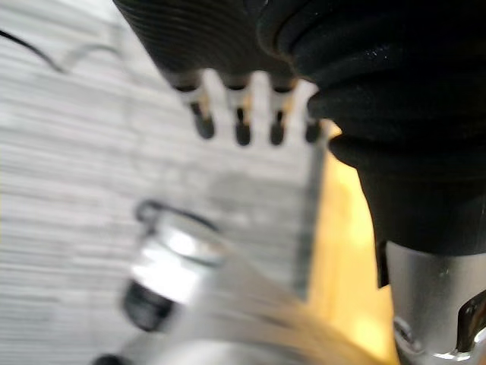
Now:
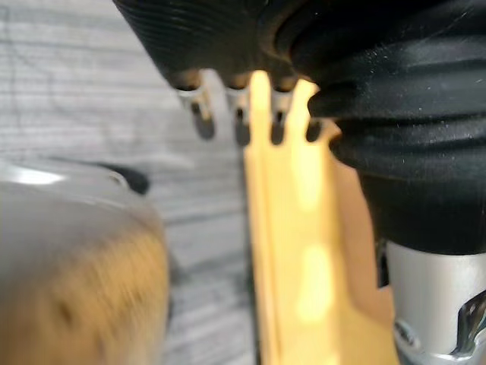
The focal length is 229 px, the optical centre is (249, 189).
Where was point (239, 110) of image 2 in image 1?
on the gripper
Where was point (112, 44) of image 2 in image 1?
[224, 125]
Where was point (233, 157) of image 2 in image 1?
[295, 234]
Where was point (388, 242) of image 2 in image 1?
on the gripper
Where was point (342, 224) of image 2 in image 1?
hidden
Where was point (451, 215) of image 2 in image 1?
on the gripper
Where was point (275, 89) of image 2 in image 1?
on the gripper
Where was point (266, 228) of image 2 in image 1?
[328, 325]
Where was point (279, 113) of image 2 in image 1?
on the gripper
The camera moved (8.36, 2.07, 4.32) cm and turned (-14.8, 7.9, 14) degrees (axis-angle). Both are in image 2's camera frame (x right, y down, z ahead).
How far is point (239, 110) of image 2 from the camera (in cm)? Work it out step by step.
Match in image 1: it moves with the camera, so can't triangulate
Depth ≈ 14.1 cm
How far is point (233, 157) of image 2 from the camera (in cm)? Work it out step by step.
Match in image 1: (295, 234)
Lens distortion: small
Without the rotation = (295, 234) rotated by (14.8, -7.9, -14) degrees = (265, 166)
Shift in x = 265 - 233 = 32 px
Pixels from centre = 265 - 249 = 16 px
Depth = (focal length · move right - pixels from centre · move ahead) / shift = (229 · 8.36 - 16 · 4.32) / 32 = (1914.44 - 69.12) / 32 = 1845.32 / 32 = 57.7 cm
